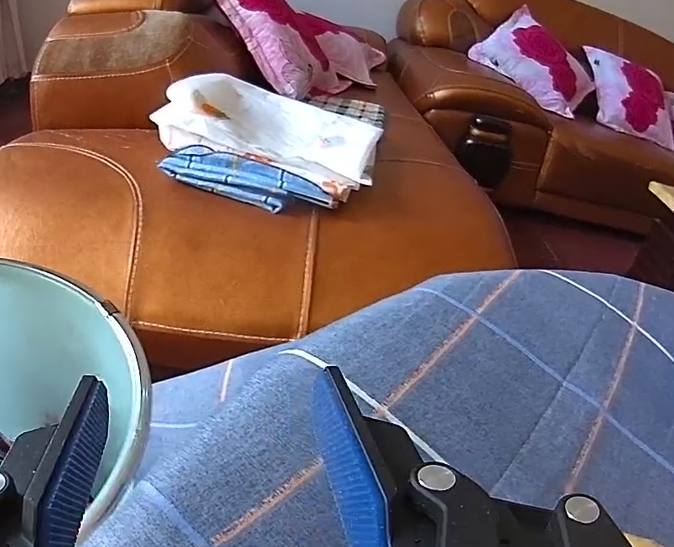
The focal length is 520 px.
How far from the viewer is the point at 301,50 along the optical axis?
1.282 m

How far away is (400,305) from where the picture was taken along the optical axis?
0.272 metres

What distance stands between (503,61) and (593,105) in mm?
525

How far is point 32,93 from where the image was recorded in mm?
932

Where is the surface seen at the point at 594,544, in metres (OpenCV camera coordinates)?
(0.043, 0.041, 0.065)

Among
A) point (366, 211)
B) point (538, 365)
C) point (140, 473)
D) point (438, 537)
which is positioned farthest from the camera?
point (366, 211)

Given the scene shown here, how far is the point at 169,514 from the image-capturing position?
150 millimetres

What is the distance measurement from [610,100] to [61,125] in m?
2.117

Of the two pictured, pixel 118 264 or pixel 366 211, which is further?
pixel 366 211

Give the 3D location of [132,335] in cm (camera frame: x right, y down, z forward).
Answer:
(-9.7, 3.1, 23.4)

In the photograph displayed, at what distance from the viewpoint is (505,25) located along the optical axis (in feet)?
6.444

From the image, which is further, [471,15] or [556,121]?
[471,15]

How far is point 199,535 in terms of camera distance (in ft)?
0.480

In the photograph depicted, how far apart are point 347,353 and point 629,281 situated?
245mm

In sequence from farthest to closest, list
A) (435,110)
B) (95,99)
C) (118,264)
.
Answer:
(435,110), (95,99), (118,264)

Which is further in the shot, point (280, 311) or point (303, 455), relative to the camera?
point (280, 311)

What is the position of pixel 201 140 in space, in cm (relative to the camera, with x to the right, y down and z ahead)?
(-21.8, -22.0, 81.2)

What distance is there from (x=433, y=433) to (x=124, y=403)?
0.134 meters

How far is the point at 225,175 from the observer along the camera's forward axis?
787mm

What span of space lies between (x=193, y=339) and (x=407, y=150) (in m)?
0.664

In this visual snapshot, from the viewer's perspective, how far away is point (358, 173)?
83.3 cm

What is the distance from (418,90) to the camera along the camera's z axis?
1.688 meters

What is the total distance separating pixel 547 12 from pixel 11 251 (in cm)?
237.2
